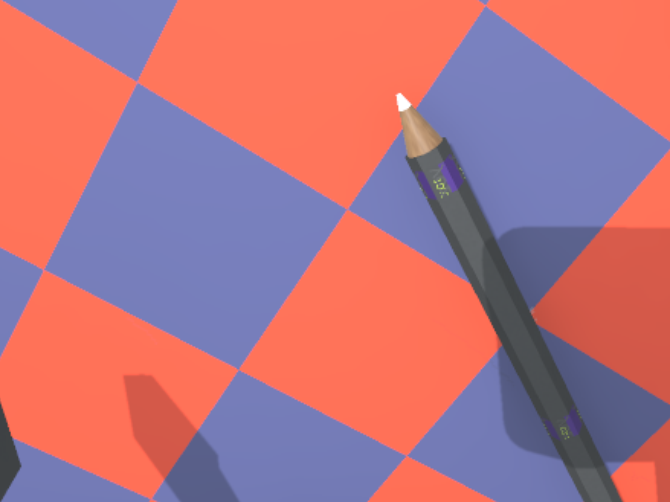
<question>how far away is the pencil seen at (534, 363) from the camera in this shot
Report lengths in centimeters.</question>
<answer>12.6 centimeters</answer>
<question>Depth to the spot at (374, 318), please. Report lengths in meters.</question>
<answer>0.131 meters</answer>
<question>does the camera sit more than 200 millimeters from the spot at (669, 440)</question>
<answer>no</answer>
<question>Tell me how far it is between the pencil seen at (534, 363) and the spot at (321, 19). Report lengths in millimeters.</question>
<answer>69 millimeters</answer>
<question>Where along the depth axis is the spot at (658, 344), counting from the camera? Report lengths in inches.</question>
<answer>5.2 inches</answer>
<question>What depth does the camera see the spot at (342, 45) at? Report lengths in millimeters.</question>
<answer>112 millimeters</answer>
